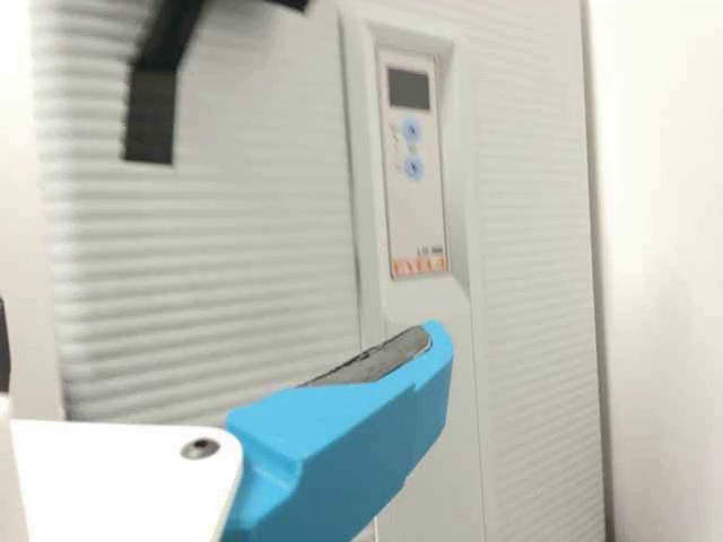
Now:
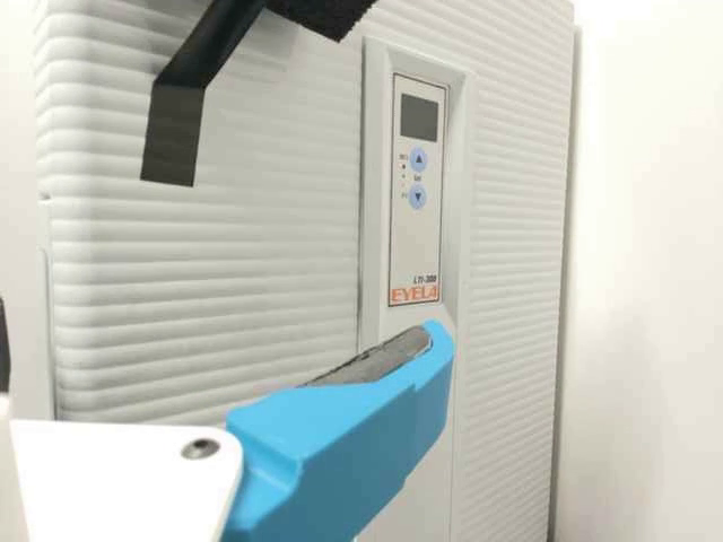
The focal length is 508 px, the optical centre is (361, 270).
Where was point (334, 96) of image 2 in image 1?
[314, 72]
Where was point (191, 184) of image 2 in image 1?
[171, 164]
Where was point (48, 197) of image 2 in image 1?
[38, 185]
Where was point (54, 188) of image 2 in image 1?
[40, 174]
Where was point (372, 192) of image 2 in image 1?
[363, 166]
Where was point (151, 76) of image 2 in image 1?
[123, 63]
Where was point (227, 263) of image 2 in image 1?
[216, 243]
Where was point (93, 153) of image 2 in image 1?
[73, 138]
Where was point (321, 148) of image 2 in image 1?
[305, 125]
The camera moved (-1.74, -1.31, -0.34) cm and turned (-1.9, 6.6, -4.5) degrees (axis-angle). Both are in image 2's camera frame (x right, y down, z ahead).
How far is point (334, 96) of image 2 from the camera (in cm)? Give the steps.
Match in image 1: (314, 72)
Lens distortion: small
With the camera's turn undone = (314, 72) rotated by (1.9, -6.6, 4.5) degrees = (270, 43)
Disparity in x = 270 - 334 = -64 px
Pixels from centre = 270 - 361 = -91 px
Depth = (focal length * move right - pixels from centre * move ahead) / disparity = (508 * (-1.74) - (-91) * (-0.34)) / (-64) = (-883.92 - 30.94) / (-64) = -914.86 / (-64) = 14.3 cm
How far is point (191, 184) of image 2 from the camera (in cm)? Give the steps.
Match in image 1: (171, 164)
Lens distortion: small
With the camera's turn undone = (171, 164) rotated by (1.9, -6.6, 4.5) degrees = (109, 122)
Disparity in x = 109 - 191 = -82 px
Pixels from centre = 109 - 361 = -252 px
Depth = (focal length * move right - pixels from centre * move ahead) / disparity = (508 * (-1.74) - (-252) * (-0.34)) / (-82) = (-883.92 - 85.68) / (-82) = -969.6 / (-82) = 11.8 cm
